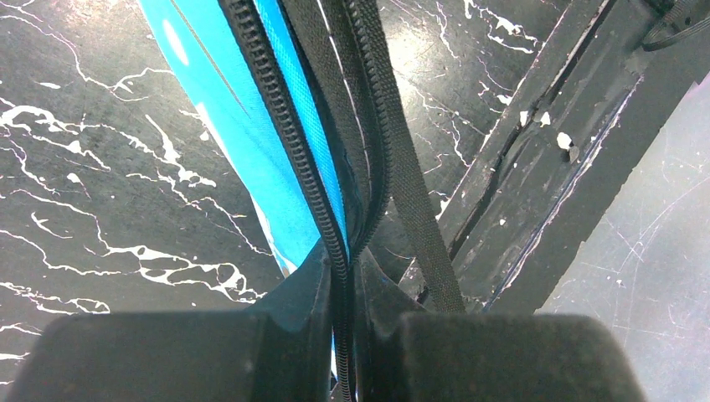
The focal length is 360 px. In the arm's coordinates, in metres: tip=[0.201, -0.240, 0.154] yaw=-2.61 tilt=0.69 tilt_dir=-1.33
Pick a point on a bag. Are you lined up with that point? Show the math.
Bag: at (282, 67)
Where the gripper would land, going straight down: (304, 188)
Gap right in the image ≈ -0.024 m
Gap up in the image ≈ 0.064 m
Image right, in the arm's axes = (cos(yaw), sin(yaw)) = (cos(-2.61), sin(-2.61)) = (-0.862, -0.507)
Image up, in the arm's axes = (-sin(yaw), cos(yaw)) = (0.507, -0.862)
Move = gap right × image right + gap up × image up = -0.024 × (-0.862, -0.507) + 0.064 × (0.507, -0.862) = (0.053, -0.043) m
Goal = tip + move = (0.201, -0.240) + (0.053, -0.043) = (0.254, -0.283) m
Length of the move = √(0.053² + (-0.043)²) = 0.068 m
Lined up (within 0.02 m)? 0.068 ≥ 0.02, so no
